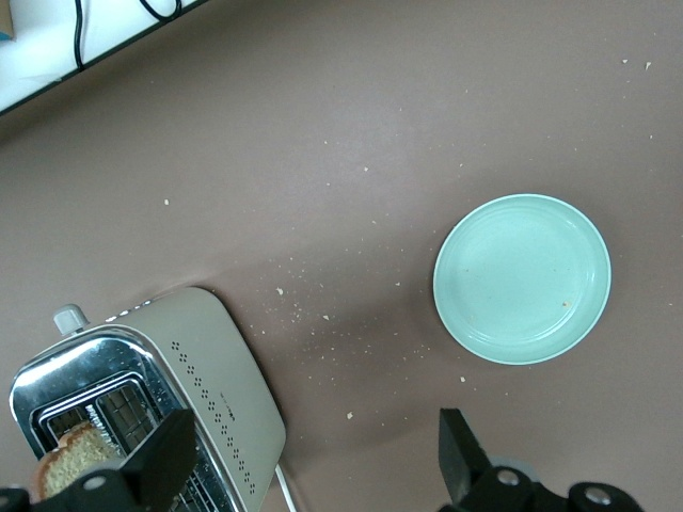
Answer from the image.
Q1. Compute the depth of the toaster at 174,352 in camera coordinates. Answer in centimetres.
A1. 37.0

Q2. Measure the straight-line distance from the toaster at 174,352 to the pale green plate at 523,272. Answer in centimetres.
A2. 38.6

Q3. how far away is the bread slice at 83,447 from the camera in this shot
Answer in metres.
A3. 0.355

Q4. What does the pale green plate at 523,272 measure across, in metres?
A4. 0.199

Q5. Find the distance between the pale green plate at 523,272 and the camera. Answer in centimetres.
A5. 48.3

